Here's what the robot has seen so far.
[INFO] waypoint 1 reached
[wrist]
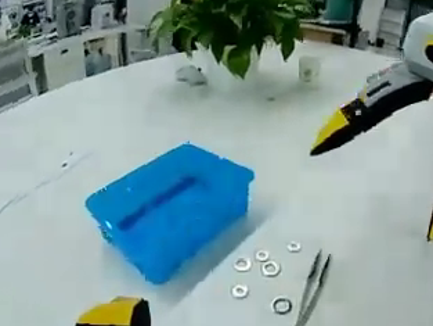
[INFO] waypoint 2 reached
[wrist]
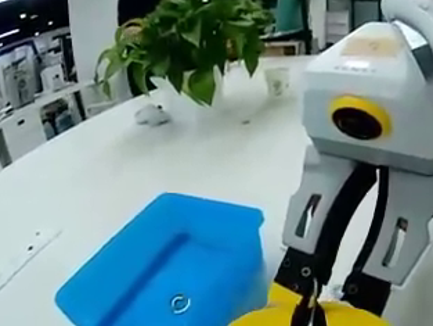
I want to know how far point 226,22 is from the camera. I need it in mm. 529 mm
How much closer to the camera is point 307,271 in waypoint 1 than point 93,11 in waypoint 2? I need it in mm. 2643 mm
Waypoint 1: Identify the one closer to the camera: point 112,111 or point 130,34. point 112,111
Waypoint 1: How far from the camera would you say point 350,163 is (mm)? 484 mm
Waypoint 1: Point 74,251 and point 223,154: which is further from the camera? point 223,154
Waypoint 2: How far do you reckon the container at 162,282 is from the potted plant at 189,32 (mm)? 415 mm
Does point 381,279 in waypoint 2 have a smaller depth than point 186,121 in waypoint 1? yes
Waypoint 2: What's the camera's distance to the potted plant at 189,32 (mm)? 495 mm
